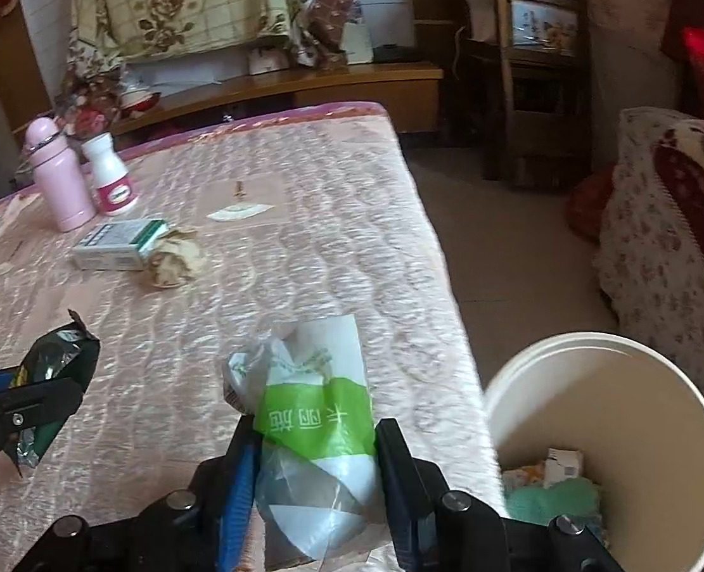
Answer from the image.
<question>Judging from the image, how far is the white trash bin at column 624, row 384 from the point at column 566, row 344?</question>
<answer>Approximately 4 inches</answer>
<question>Length of the straight line joining the point at column 473, row 351 and the point at column 291, row 128?</question>
<answer>Approximately 23 inches</answer>
<question>Would you say the point at column 393, row 223 lies more than 9 inches from where the camera is?</question>
<answer>Yes</answer>
